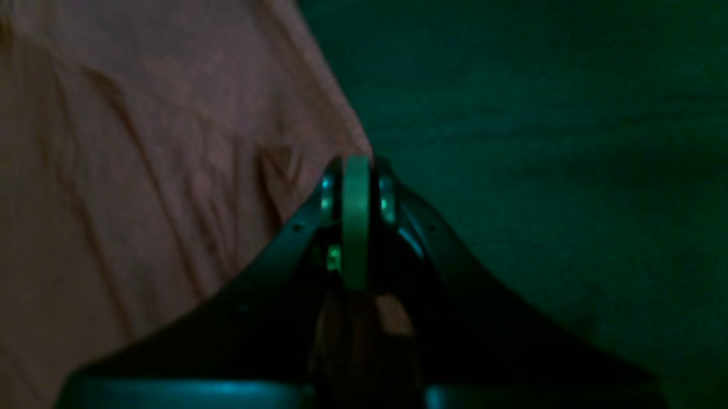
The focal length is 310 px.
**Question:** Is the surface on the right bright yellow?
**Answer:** No, it's dark green.

**Question:** Along the viewing direction, how far away is pixel (500,161) (millimetres)?
**Answer:** 124 millimetres

**Question:** I want to know how far the point located at (143,171) is from pixel (329,21). Give it in millimetres.
**Answer:** 120 millimetres

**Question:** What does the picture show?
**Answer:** A dark gripper reaches over wrinkled brownish-pink fabric lying on a dark green surface.

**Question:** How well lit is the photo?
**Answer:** Very dim and dark.

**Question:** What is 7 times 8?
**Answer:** Seven times eight is 56.

**Question:** From the camera's point of view, is pixel (571,220) or the point located at (143,171) farther away?
**Answer:** the point located at (143,171)

